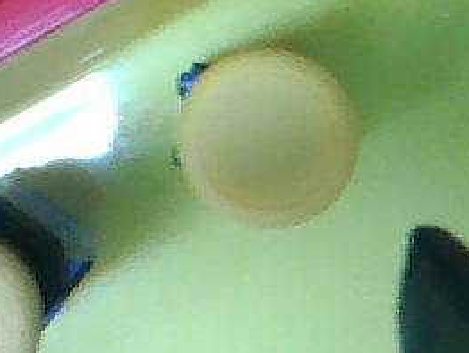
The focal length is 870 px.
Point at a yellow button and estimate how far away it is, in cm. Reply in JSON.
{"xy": [269, 124], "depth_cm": 18.9}
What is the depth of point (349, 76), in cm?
26.0
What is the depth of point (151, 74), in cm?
26.3
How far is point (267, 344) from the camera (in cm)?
26.3
